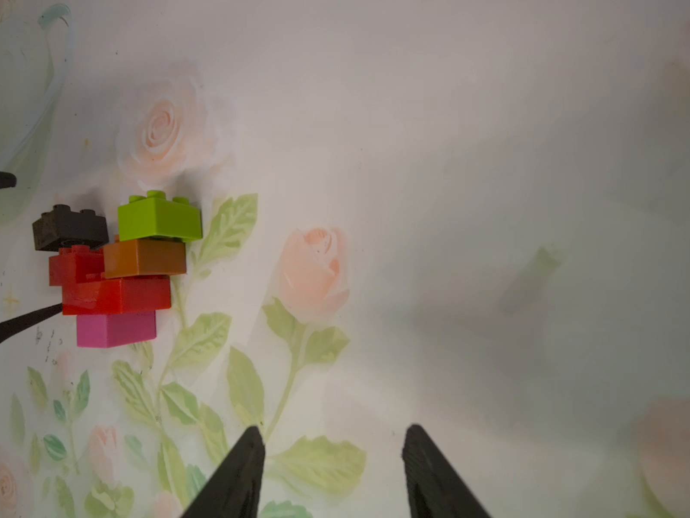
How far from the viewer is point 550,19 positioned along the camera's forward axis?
12.4 centimetres

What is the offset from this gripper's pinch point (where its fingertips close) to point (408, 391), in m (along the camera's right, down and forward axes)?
(0.033, 0.005, 0.044)

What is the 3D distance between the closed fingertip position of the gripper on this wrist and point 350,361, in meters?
0.056

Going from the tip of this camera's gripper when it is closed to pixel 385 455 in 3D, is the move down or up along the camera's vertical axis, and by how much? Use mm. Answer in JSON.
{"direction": "down", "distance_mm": 36}

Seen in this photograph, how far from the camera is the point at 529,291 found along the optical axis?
4.81 inches

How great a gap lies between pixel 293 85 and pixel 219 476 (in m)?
0.171

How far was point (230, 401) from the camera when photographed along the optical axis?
0.574 feet

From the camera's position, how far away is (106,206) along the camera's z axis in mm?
224

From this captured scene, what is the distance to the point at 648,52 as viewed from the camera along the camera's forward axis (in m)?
0.112

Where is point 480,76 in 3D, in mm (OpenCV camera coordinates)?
(59, -74, 132)

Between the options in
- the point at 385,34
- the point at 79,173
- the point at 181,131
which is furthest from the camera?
the point at 79,173

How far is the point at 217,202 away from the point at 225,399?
11.6 cm

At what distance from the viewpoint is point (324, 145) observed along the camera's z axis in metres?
0.158

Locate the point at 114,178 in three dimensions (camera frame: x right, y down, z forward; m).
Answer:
(-0.181, -0.059, 0.221)

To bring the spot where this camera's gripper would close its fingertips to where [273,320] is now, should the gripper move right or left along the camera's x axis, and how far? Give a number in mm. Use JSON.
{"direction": "left", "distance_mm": 39}

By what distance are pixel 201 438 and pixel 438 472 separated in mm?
173

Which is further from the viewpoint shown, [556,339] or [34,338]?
[34,338]

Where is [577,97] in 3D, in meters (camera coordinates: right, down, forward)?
(0.090, -0.059, 0.119)

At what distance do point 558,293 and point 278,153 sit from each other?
0.150m

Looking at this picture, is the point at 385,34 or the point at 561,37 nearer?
the point at 561,37

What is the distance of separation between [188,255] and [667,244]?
23.5cm

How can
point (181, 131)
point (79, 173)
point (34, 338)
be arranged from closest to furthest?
point (181, 131) → point (79, 173) → point (34, 338)

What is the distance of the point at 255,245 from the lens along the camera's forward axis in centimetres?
17.2

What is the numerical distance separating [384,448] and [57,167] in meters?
0.340

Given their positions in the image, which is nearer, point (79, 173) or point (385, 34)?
point (385, 34)

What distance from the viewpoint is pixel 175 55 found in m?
0.201

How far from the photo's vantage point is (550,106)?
12.2cm
